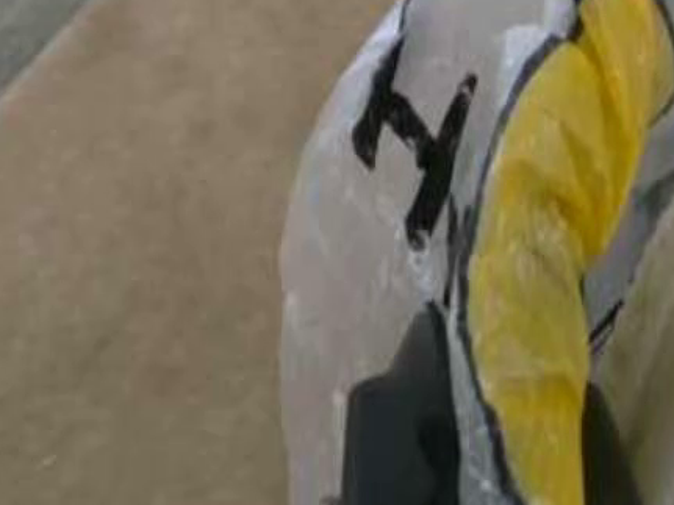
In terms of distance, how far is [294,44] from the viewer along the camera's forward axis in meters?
0.595

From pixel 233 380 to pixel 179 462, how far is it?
50 millimetres

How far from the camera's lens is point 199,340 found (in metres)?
0.468

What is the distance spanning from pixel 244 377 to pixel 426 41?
0.325 m

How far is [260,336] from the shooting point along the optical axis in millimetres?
473

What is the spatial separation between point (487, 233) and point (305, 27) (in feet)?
1.693

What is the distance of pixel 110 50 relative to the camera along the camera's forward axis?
1.879 ft

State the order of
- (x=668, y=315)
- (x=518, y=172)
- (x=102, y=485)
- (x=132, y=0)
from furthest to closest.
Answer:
1. (x=132, y=0)
2. (x=102, y=485)
3. (x=668, y=315)
4. (x=518, y=172)

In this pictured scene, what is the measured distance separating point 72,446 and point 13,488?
3.4 centimetres

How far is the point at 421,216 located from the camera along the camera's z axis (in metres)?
0.151

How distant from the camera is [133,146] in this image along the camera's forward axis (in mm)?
533

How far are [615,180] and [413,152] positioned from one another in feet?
0.153

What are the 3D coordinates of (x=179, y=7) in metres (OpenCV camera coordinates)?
(-0.115, -0.136, 0.601)

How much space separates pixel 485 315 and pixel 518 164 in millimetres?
17

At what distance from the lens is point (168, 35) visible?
1.924 ft

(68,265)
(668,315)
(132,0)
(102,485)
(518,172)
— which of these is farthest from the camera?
(132,0)

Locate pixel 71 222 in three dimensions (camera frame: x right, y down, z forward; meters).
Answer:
(-0.165, -0.013, 0.499)

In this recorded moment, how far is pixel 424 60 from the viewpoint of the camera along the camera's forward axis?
15.4 cm

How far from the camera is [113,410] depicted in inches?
17.36

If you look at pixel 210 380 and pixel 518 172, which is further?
pixel 210 380

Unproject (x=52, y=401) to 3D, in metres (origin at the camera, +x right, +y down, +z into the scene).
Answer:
(-0.159, 0.063, 0.441)

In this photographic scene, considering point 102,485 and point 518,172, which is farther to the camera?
point 102,485

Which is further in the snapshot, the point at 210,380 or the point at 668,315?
the point at 210,380
